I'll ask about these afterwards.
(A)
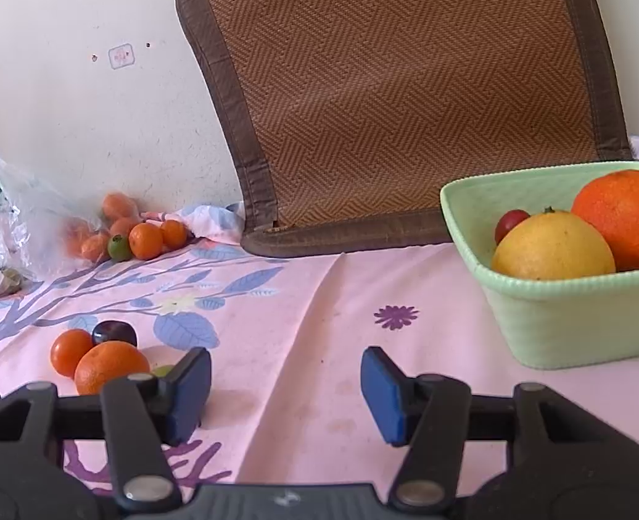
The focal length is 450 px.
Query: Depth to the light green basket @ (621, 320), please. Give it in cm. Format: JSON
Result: {"result_cm": 15.9}
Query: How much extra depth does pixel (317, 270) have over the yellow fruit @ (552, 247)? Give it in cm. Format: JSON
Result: {"result_cm": 16.3}
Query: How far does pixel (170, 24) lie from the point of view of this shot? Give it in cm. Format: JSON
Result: {"result_cm": 41.5}
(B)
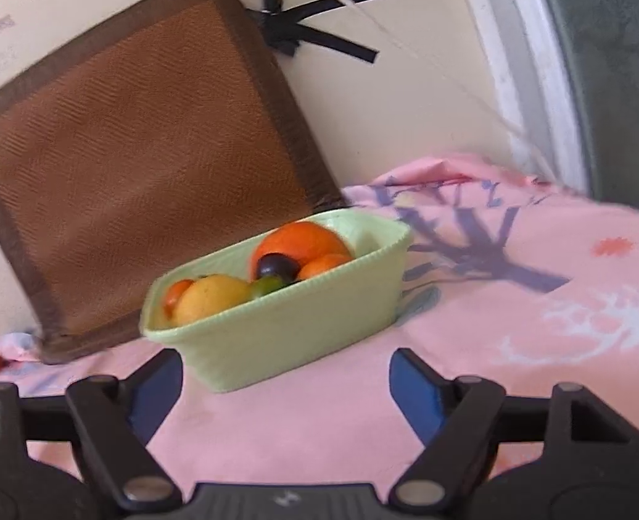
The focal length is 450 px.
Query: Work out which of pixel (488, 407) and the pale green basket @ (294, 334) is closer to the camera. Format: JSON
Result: {"result": "pixel (488, 407)"}
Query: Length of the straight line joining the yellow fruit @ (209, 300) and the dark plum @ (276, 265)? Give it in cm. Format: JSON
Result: {"result_cm": 4.5}
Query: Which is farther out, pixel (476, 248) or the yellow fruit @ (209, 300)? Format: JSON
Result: {"result": "pixel (476, 248)"}
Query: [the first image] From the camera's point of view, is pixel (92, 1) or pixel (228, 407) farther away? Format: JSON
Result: {"result": "pixel (92, 1)"}
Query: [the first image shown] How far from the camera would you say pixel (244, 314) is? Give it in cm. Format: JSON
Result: {"result_cm": 29.4}
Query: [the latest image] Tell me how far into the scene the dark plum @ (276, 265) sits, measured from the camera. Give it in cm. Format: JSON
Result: {"result_cm": 27.2}
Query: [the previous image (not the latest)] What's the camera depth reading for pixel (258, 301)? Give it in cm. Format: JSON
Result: {"result_cm": 30.6}
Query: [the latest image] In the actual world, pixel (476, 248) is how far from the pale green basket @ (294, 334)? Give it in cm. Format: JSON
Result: {"result_cm": 16.4}
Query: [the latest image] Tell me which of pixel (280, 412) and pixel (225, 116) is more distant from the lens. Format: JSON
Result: {"result": "pixel (225, 116)"}
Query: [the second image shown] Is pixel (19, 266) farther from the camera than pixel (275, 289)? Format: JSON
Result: {"result": true}
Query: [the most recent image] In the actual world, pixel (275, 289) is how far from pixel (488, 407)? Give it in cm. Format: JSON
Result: {"result_cm": 17.6}
